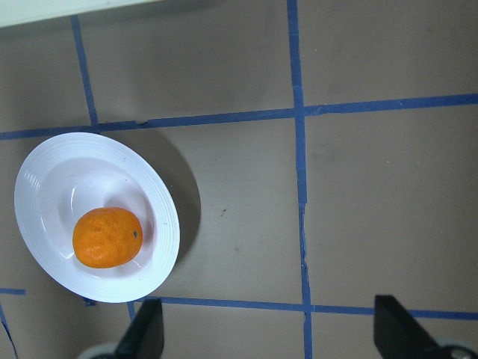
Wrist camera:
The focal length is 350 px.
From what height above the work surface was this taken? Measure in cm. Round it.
The lens's height over the work surface is 37 centimeters.
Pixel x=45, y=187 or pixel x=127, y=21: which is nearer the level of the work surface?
The one that's lower is pixel x=127, y=21.
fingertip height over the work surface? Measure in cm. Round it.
The tool tip's height over the work surface is 24 centimeters.
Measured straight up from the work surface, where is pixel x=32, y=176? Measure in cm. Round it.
Measured up from the work surface, pixel x=32, y=176 is at 3 centimeters.
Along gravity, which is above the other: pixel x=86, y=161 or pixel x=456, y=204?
The one that's higher is pixel x=86, y=161.
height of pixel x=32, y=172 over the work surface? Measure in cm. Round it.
Relative to the work surface, the height of pixel x=32, y=172 is 3 centimeters.
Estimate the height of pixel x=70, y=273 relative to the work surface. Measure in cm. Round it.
Pixel x=70, y=273 is 3 centimeters above the work surface.
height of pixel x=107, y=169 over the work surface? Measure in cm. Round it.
Measured up from the work surface, pixel x=107, y=169 is at 2 centimeters.
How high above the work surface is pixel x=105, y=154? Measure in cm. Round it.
Relative to the work surface, the height of pixel x=105, y=154 is 3 centimeters.
